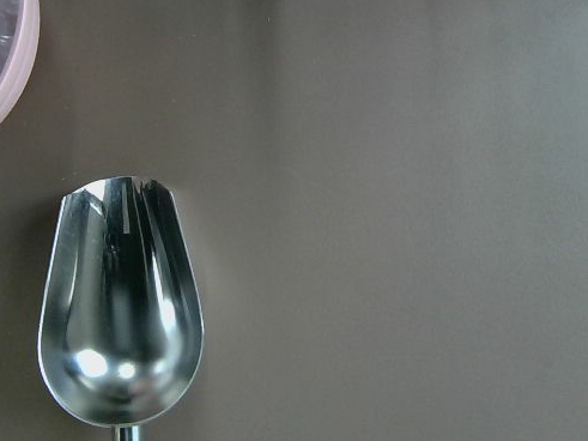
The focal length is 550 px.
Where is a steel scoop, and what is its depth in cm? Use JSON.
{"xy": [121, 310], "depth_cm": 33.5}
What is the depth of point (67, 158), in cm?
36.3
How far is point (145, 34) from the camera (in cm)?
36.5
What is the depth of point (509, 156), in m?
0.358
